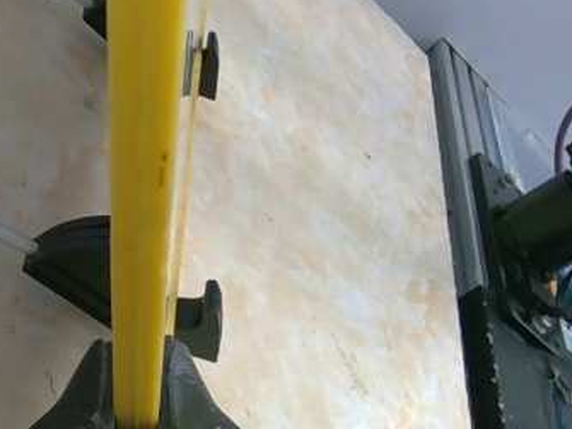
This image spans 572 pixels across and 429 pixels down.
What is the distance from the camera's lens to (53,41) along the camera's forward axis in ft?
1.05

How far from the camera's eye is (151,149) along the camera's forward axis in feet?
0.23

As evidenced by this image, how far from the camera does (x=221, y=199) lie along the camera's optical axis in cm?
35.3

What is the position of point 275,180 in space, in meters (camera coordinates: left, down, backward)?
(0.007, -0.018, -0.404)

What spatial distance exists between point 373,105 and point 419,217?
0.11 meters

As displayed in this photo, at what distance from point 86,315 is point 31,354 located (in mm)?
30

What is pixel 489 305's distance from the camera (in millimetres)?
513

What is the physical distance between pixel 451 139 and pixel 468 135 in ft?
0.12

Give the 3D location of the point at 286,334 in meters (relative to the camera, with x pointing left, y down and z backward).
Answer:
(0.001, 0.054, -0.334)

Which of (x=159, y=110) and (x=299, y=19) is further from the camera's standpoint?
(x=299, y=19)

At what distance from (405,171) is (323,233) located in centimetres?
16.5

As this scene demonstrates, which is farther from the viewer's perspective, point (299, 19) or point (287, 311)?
point (299, 19)

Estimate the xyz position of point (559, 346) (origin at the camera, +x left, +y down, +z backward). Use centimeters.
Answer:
(-18.8, 9.4, -55.9)

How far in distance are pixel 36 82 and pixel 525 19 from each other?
666mm

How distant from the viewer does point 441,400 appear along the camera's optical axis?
0.41 meters

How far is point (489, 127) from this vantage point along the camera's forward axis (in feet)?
2.60

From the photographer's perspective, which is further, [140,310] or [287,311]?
[287,311]

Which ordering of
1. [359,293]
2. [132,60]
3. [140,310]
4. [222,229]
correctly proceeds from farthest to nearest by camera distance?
[359,293]
[222,229]
[140,310]
[132,60]

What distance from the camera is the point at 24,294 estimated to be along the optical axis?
230 mm

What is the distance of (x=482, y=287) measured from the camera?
1.705 ft

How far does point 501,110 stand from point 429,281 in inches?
17.23

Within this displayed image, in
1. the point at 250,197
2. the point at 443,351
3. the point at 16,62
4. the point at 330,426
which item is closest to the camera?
the point at 16,62

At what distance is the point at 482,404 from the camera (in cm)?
45.1
